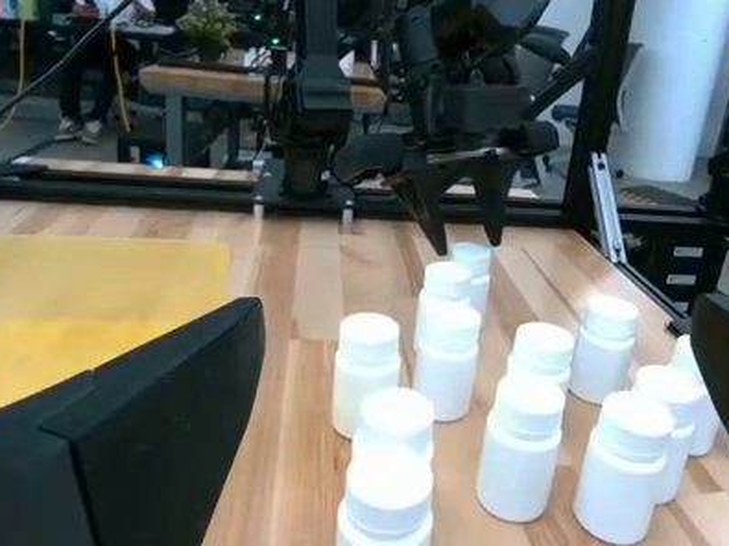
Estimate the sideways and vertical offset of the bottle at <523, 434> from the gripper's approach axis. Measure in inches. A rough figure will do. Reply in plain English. It's 1 inch right and 6 inches down.
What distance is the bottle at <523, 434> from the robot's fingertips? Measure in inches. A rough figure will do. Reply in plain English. 9 inches, roughly.
